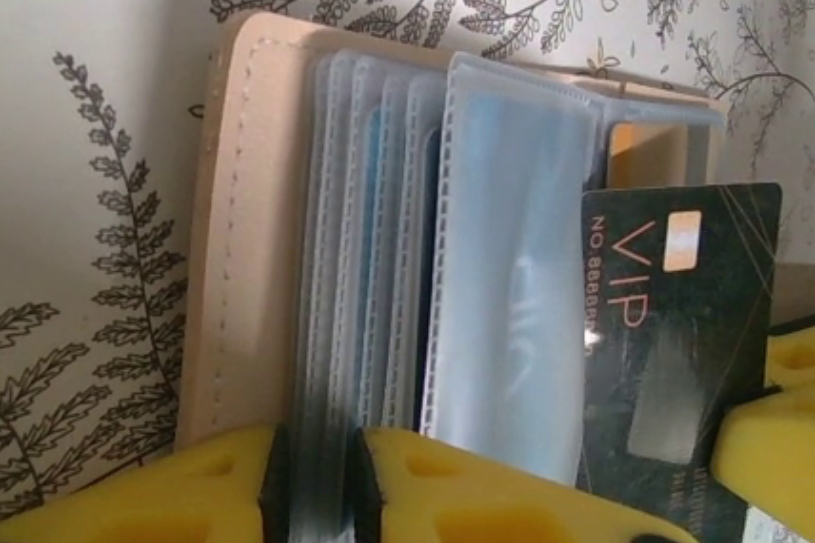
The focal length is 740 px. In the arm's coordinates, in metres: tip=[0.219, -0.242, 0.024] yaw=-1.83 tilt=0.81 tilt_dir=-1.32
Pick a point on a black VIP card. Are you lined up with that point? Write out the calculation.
Black VIP card: pixel (676, 260)
Where the gripper would land if lowered vertically: (323, 461)
Offset right in the picture ~ 0.077 m
Offset up in the picture ~ 0.016 m
Picture right, in the arm's axes = (cos(yaw), sin(yaw)) = (cos(-1.83), sin(-1.83)) = (-0.256, -0.967)
Picture up, in the arm's axes = (-sin(yaw), cos(yaw)) = (0.967, -0.256)
Move = offset right * picture right + offset up * picture up = 0.077 * (-0.256, -0.967) + 0.016 * (0.967, -0.256) = (-0.004, -0.079) m
Goal = tip + move = (0.219, -0.242) + (-0.004, -0.079) = (0.215, -0.321) m
Distance to move = sqrt((-0.004)**2 + (-0.079)**2) = 0.079 m
Lined up (within 0.02 m)? 0.079 >= 0.02, so no
